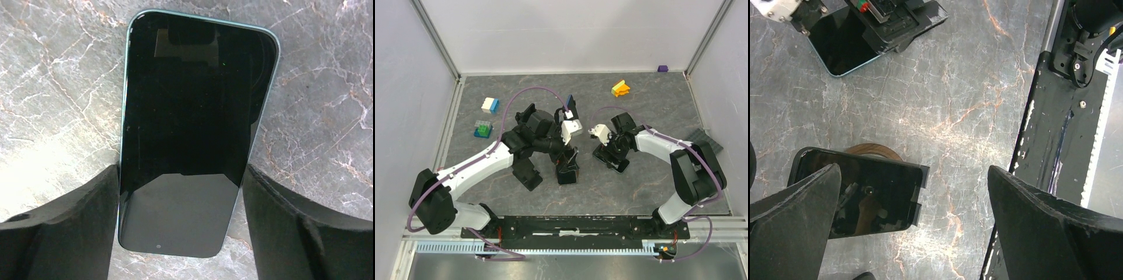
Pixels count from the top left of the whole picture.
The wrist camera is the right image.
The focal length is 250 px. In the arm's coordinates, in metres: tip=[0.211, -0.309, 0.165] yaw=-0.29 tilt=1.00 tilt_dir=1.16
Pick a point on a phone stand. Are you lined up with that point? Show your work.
Phone stand: at (860, 198)
Going straight down, the gripper lands at: (895, 170)
Error right in the picture ≈ -0.034 m
Error up in the picture ≈ -0.025 m
Picture right, in the arm's axes = (cos(yaw), sin(yaw)) = (cos(-0.29), sin(-0.29)) = (0.958, -0.286)
Picture up, in the arm's axes = (-sin(yaw), cos(yaw)) = (0.286, 0.958)
Move = error right × picture right + error up × picture up = -0.034 × (0.958, -0.286) + (-0.025) × (0.286, 0.958) = (-0.040, -0.014) m
New position = tip + move = (0.211, -0.309) + (-0.040, -0.014) = (0.171, -0.323) m
Distance to move = √((-0.040)² + (-0.014)²) = 0.042 m
Lined up (within 0.02 m)? 0.042 ≥ 0.02, so no
